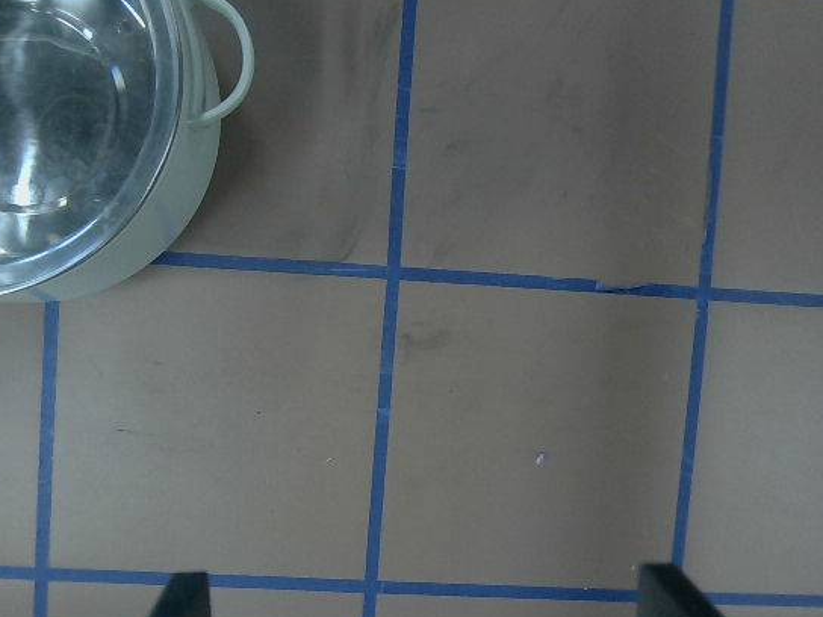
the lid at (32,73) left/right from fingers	8.0 inches left
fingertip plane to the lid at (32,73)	10.0 inches
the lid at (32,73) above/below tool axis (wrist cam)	7.0 inches up
